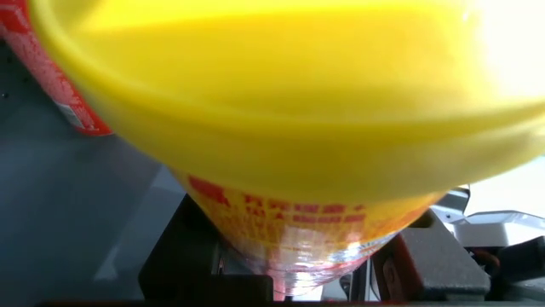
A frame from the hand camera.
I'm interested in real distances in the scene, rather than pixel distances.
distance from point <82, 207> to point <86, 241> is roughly 1 in
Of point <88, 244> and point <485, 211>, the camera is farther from point <485, 211>.
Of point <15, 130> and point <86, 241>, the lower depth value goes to point <86, 241>.
